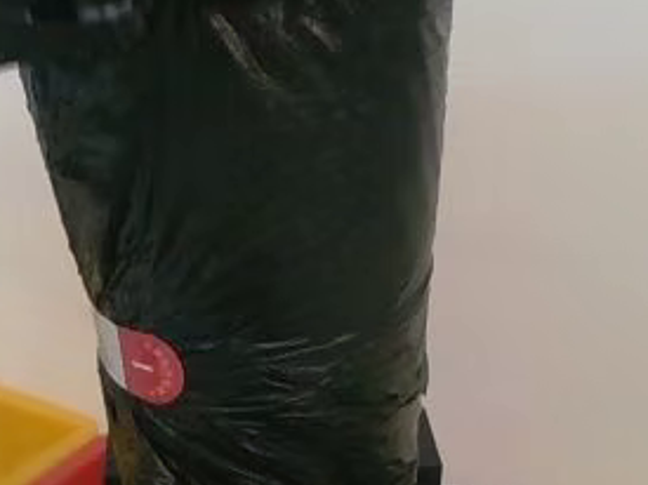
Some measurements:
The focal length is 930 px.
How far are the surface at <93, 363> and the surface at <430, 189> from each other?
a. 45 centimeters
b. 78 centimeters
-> a
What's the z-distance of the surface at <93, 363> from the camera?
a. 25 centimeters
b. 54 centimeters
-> b
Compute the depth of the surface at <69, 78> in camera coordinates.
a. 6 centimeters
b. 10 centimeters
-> b
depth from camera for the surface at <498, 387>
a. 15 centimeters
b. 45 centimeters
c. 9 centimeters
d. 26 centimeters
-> b
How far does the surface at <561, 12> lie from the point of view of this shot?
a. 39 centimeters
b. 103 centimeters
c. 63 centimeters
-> a
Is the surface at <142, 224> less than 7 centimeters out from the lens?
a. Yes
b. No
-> b
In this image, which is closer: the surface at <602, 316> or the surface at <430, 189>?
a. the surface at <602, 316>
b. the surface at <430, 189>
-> b
